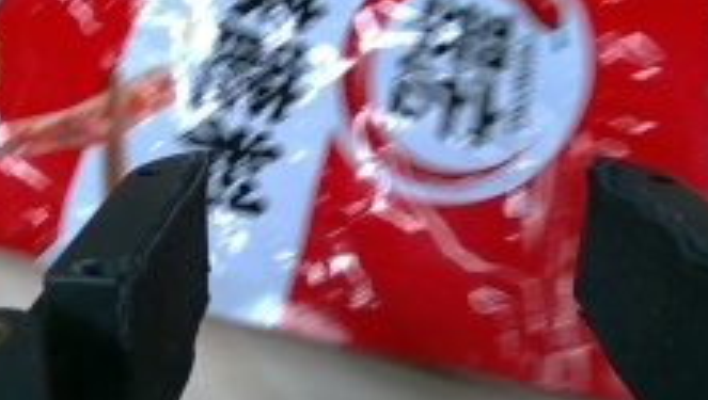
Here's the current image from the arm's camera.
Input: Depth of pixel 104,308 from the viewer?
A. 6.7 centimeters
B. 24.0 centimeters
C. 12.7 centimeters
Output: A.
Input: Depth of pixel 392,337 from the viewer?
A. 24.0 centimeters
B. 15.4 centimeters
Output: B.
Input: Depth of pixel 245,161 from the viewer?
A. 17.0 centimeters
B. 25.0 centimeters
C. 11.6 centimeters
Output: A.
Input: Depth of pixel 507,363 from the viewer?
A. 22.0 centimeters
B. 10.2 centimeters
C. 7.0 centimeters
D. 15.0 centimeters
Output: D.
